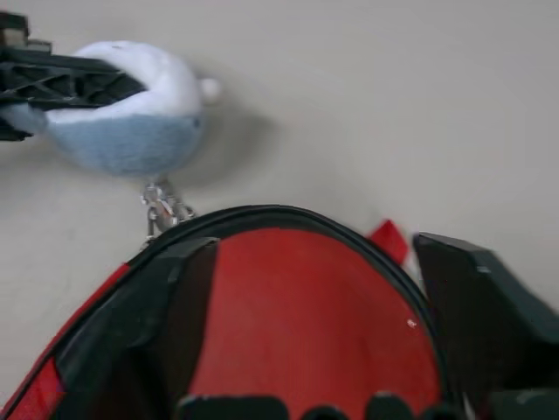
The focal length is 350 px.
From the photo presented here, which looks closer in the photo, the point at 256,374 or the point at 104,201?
the point at 256,374

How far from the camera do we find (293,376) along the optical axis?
0.144 m

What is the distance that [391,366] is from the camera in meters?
0.142

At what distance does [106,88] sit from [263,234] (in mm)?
106

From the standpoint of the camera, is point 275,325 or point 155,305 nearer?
point 155,305

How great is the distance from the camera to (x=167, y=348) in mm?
64

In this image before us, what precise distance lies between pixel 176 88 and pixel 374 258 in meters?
0.126

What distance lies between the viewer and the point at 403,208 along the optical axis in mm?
198

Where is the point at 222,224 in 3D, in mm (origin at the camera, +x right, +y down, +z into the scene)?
(-26, 7, 170)

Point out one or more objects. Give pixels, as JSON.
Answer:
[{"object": "short chain", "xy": [162, 208]}]

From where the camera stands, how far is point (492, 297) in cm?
6.9

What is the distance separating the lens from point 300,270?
16.0 centimetres

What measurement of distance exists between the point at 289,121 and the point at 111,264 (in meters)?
0.147

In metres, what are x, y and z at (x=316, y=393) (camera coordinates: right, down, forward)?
(0.017, 0.076, 0.142)

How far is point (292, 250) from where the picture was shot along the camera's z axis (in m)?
0.164

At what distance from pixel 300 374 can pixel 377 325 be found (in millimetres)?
39

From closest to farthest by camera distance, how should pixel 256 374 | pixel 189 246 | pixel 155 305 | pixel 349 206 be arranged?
1. pixel 155 305
2. pixel 189 246
3. pixel 256 374
4. pixel 349 206

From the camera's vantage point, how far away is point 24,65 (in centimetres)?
15.6
